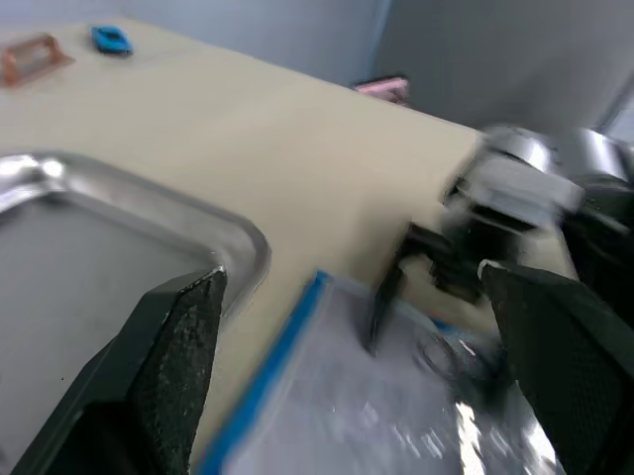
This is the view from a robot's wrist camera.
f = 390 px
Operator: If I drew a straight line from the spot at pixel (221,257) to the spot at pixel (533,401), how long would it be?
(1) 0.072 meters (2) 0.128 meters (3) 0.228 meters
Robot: 3
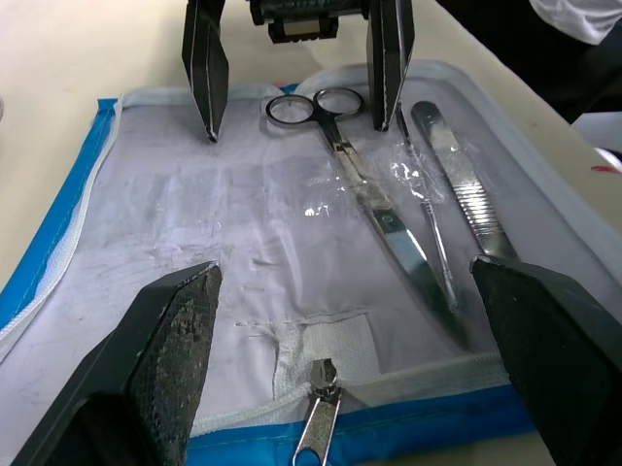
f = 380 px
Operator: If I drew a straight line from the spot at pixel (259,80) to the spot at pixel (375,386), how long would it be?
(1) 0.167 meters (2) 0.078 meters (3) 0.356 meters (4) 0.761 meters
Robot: 1
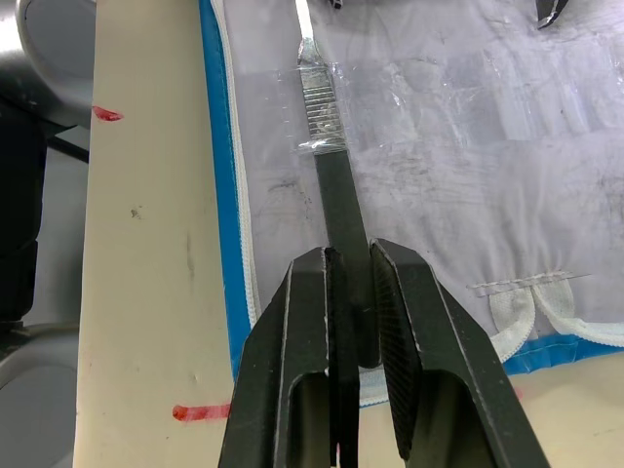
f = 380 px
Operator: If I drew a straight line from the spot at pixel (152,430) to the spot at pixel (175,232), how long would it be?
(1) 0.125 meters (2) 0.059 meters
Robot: 2
